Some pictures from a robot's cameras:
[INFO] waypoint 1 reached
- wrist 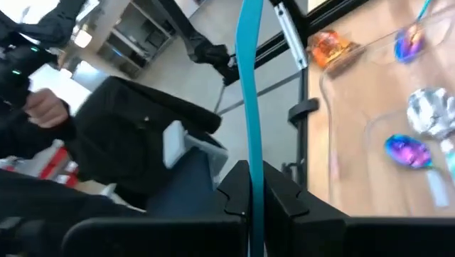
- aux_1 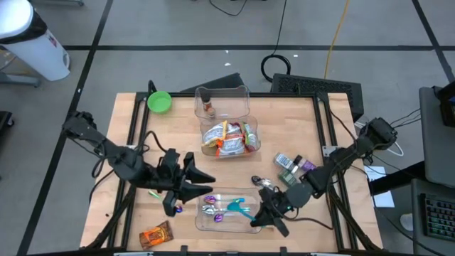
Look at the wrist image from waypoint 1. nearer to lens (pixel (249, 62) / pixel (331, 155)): pixel (249, 62)
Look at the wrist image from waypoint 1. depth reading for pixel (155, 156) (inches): 42.0
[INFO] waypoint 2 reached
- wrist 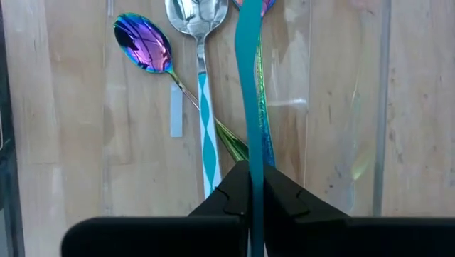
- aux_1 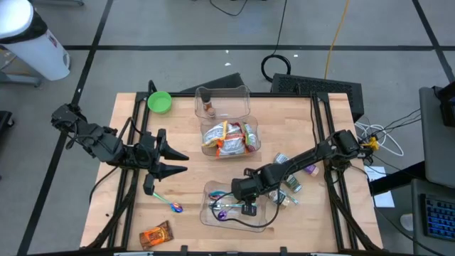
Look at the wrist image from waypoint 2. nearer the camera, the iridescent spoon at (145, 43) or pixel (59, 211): iridescent spoon at (145, 43)
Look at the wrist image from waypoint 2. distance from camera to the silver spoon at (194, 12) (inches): 6.1
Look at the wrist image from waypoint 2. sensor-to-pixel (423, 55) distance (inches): 5.4
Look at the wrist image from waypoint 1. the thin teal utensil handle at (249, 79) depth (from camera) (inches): 3.2
